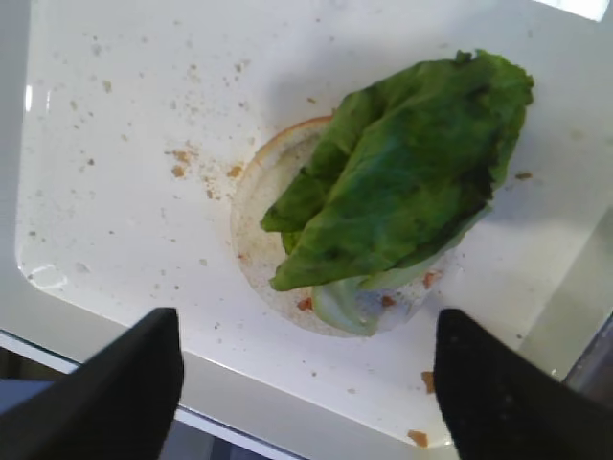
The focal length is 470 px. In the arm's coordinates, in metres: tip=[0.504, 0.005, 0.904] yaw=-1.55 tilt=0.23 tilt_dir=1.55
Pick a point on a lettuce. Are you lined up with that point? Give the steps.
Lettuce: pixel (402, 183)
Spot straight below the gripper: (331, 282)
Gap right in the picture ≈ 0.019 m
Gap up in the picture ≈ 0.031 m
Picture right, in the arm's axes = (cos(yaw), sin(yaw)) = (cos(-1.55), sin(-1.55)) = (0.021, -1.000)
Picture up, in the arm's axes = (-sin(yaw), cos(yaw)) = (1.000, 0.021)
Move = gap right × picture right + gap up × picture up = 0.019 × (0.021, -1.000) + 0.031 × (1.000, 0.021) = (0.031, -0.018) m
New position = tip + move = (0.504, 0.005) + (0.031, -0.018) = (0.535, -0.013) m
Length of the move = √(0.031² + (-0.018)²) = 0.036 m
Lined up (within 0.02 m)? 0.036 ≥ 0.02, so no
